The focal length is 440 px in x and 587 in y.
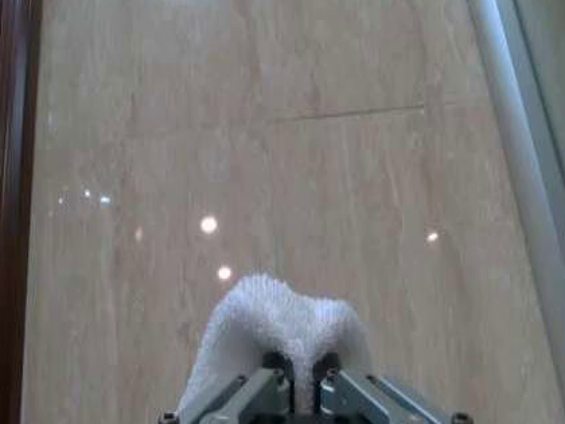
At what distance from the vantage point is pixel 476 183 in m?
0.420

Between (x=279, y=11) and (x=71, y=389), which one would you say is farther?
(x=279, y=11)

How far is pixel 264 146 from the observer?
0.431 metres

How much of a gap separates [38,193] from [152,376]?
0.181 meters

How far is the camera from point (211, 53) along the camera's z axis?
0.460m

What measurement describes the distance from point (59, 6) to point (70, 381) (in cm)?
31.2

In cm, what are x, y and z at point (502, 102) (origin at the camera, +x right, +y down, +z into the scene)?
(22.2, -8.3, 44.2)

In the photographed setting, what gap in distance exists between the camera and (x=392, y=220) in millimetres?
411

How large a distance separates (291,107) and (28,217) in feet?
0.881

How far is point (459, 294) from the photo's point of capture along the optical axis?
0.392 m

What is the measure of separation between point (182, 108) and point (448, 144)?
10.51 inches

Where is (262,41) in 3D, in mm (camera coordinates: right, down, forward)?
(-21, -136, 465)

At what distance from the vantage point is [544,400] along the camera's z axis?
14.31 inches

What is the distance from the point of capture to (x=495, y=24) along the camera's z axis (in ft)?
1.520

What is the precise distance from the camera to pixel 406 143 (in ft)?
1.418

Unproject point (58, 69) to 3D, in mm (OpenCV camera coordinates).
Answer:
(-238, -114, 460)

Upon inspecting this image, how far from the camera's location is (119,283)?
1.296 ft

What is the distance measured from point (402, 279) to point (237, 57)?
0.238m

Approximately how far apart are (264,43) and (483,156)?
23.8cm
